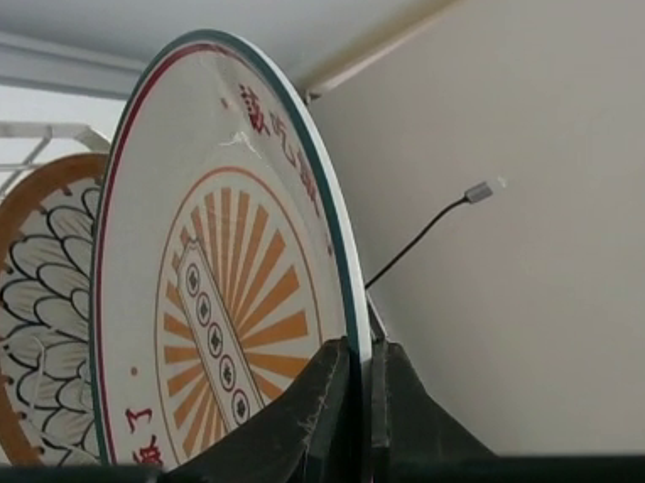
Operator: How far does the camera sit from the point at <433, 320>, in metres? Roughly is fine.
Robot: approximately 0.94 m
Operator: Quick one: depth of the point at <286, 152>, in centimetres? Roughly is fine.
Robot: approximately 18 cm
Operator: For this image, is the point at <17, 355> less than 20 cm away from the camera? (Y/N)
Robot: N
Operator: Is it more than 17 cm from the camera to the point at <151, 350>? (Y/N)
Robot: Y
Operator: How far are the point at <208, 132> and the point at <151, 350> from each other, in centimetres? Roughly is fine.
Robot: approximately 9 cm
